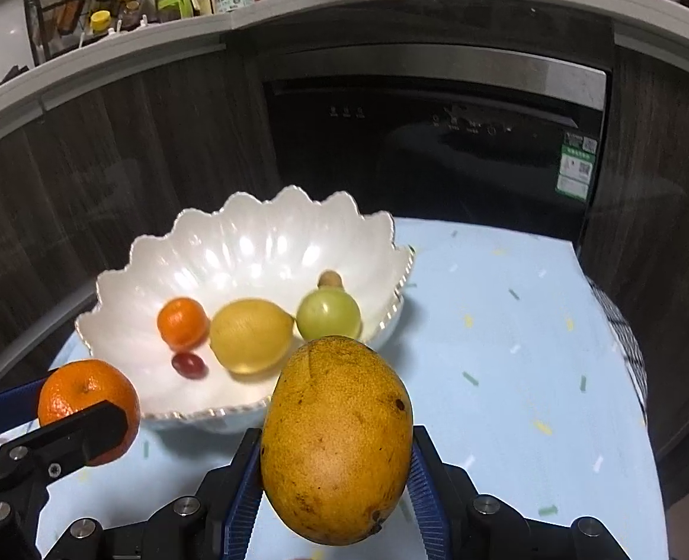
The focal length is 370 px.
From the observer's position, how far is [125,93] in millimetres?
471

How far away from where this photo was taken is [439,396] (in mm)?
242

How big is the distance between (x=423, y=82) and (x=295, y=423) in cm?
49.7

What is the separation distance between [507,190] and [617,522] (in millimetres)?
424

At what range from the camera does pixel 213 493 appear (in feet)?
0.246

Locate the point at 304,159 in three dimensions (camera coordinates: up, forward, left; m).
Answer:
(0.238, 0.687, 0.076)

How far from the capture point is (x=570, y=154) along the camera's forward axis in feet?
1.219

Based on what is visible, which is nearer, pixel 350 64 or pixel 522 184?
pixel 522 184

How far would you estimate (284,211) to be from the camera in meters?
0.382

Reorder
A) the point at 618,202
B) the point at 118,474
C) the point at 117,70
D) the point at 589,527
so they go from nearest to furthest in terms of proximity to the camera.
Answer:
the point at 589,527 < the point at 118,474 < the point at 618,202 < the point at 117,70

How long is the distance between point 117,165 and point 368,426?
61.7 centimetres

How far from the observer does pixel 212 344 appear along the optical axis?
9.68 inches

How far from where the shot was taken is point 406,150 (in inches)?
21.08

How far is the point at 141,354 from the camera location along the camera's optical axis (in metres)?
0.278

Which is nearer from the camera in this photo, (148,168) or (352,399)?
(352,399)

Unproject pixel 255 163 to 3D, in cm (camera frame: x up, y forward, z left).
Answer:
(25.5, 74.6, 18.7)

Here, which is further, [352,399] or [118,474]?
[118,474]

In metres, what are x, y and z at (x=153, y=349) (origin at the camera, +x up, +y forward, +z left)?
(-0.057, 0.289, 0.170)

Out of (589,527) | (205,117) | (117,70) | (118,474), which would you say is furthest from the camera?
(205,117)

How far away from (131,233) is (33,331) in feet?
0.827

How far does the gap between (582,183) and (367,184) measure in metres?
0.357

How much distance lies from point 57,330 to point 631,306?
0.912 m

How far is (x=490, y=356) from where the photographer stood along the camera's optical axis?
0.873ft
